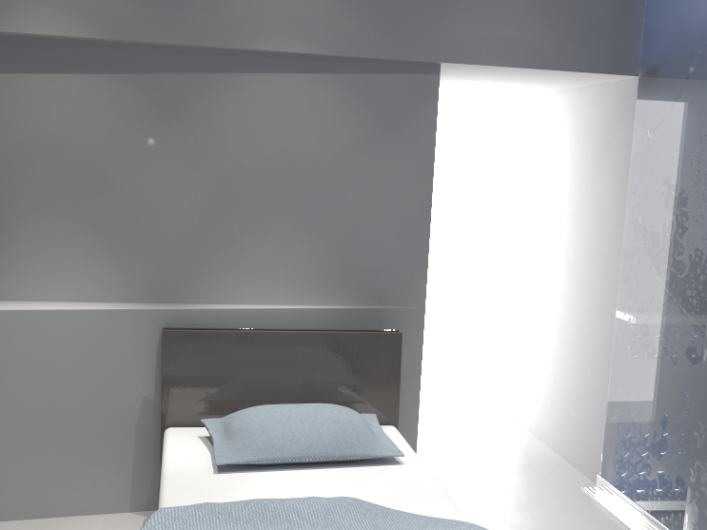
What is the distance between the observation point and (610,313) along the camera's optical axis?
418 cm

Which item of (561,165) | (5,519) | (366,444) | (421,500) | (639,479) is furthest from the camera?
(561,165)

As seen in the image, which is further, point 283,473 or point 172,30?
point 172,30

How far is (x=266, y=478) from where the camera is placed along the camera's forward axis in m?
2.97

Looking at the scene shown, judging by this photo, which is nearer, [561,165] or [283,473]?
[283,473]

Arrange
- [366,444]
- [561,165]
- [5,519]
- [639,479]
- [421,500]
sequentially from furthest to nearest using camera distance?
1. [561,165]
2. [639,479]
3. [5,519]
4. [366,444]
5. [421,500]

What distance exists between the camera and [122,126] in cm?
356

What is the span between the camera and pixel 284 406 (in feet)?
10.8

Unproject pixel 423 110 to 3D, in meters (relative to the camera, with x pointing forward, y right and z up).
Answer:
(3.80, 0.31, 0.69)

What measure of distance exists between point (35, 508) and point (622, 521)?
257 cm

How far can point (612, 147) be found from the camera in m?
4.22

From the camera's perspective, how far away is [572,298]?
4586 mm

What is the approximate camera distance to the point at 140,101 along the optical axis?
356cm

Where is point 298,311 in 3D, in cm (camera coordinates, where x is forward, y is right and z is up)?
(373, -25, -21)

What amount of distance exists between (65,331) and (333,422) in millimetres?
1179

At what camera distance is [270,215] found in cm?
373

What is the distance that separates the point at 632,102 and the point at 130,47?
2.31 m

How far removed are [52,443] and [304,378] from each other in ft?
3.58

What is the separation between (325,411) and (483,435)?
76.4 inches

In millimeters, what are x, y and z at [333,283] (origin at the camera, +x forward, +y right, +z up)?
(3820, -91, -82)

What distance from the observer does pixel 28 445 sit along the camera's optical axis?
3.45m

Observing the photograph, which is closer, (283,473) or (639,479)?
(283,473)

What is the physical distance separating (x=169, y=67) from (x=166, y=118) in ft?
0.70
